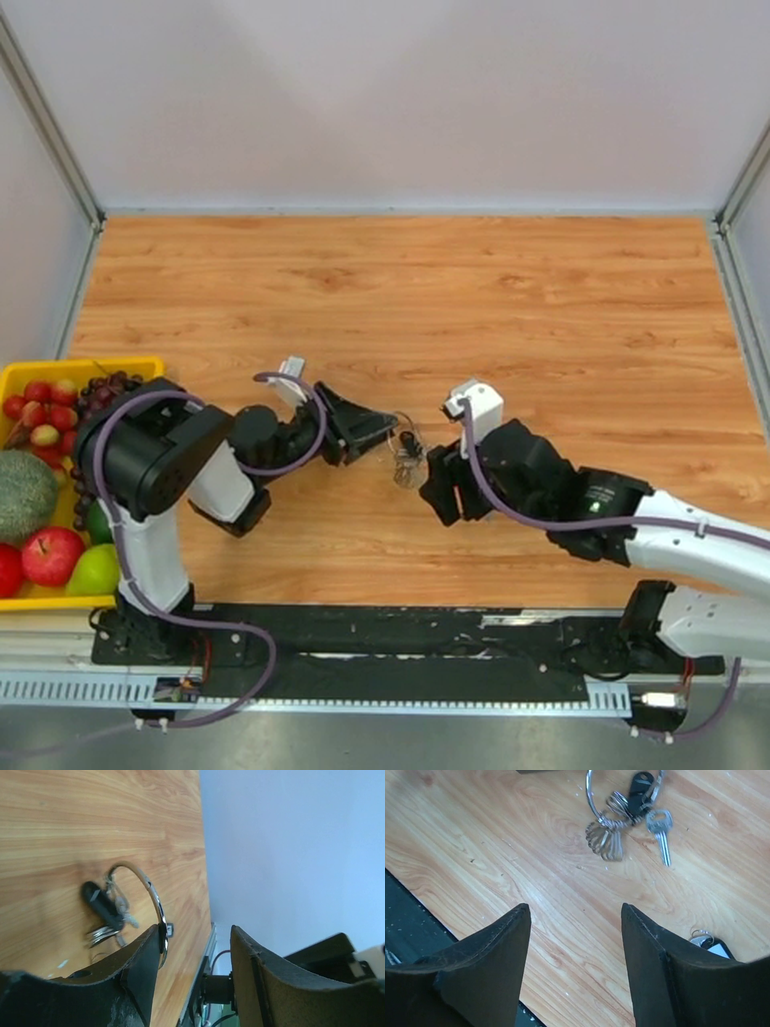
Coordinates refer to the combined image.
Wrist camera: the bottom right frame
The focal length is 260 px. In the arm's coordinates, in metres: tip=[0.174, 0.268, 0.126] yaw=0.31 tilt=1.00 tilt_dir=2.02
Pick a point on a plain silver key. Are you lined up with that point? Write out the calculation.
Plain silver key: pixel (662, 833)
Going straight down, the gripper lands at: (595, 908)
Error right in the picture: about 0.065 m
Error up in the picture: about 0.069 m
Picture right, in the arm's axes = (cos(yaw), sin(yaw)) = (cos(0.31), sin(0.31)) = (0.952, 0.305)
Picture up, in the arm's axes = (-sin(yaw), cos(yaw)) = (-0.305, 0.952)
Move = error right * picture right + error up * picture up = 0.065 * (0.952, 0.305) + 0.069 * (-0.305, 0.952) = (0.041, 0.086) m
New position = tip + move = (0.174, 0.268) + (0.041, 0.086) = (0.215, 0.354) m
Distance to move = sqrt(0.041^2 + 0.086^2) = 0.095 m
Lined up (within 0.02 m)? 0.095 >= 0.02, so no
